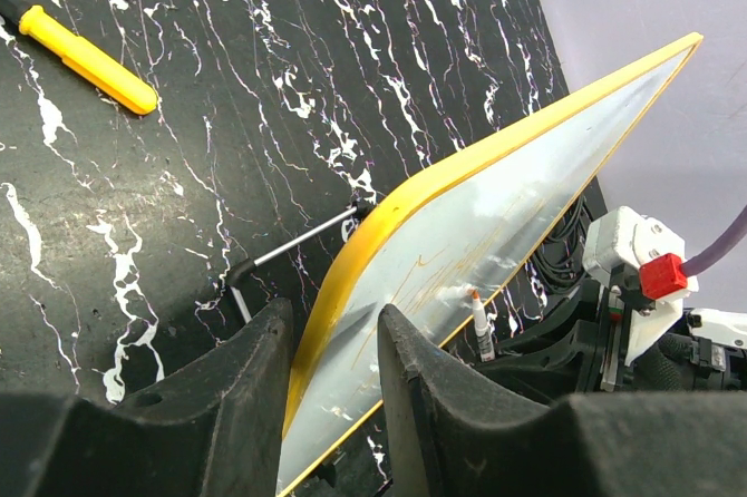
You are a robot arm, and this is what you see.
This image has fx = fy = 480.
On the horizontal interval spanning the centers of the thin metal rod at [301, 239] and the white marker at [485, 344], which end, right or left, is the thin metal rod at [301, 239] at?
left
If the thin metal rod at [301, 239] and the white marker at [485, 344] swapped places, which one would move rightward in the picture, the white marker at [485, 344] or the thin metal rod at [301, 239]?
the thin metal rod
